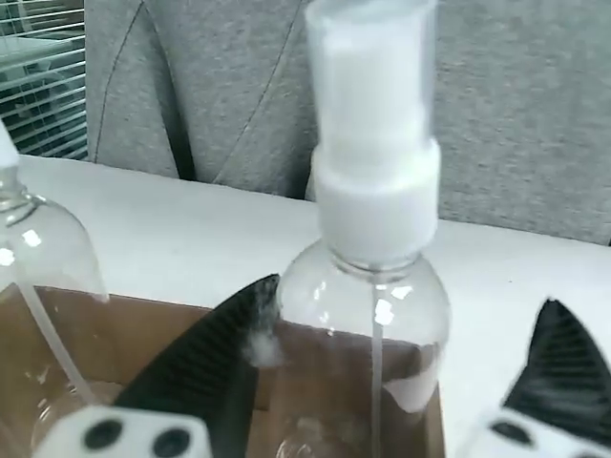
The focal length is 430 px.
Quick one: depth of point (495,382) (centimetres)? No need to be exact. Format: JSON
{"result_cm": 21}
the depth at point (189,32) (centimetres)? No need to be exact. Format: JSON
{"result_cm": 30}
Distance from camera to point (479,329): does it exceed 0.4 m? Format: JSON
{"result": false}
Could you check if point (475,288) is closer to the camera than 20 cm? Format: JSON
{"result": false}
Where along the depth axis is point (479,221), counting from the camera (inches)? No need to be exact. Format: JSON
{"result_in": 12}
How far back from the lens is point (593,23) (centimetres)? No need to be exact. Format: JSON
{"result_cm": 22}
